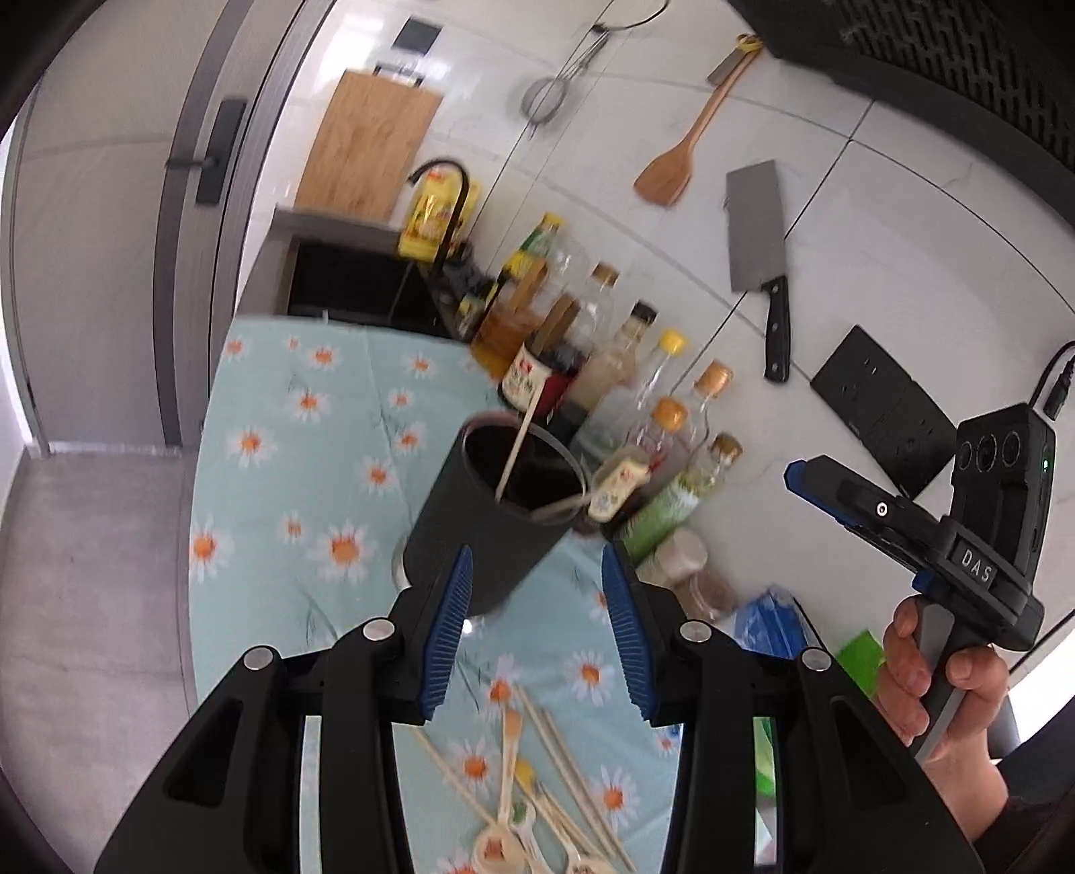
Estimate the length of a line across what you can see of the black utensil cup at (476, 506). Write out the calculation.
Actual size ≈ 9.4 cm
Opposite edges: (434, 484), (552, 546)
Apparent size = √((552 - 434)² + (546 - 484)²) = 133 px
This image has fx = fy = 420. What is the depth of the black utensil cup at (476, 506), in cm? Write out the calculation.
Distance = focal length · actual size / apparent size = 420 · 9.4 / 133 = 29.7 cm
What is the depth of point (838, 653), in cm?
30.4
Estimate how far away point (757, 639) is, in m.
0.365
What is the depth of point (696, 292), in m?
0.496
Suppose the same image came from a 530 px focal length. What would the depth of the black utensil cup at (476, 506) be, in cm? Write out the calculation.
Distance = focal length · actual size / apparent size = 530 · 9.4 / 133 = 37.5 cm
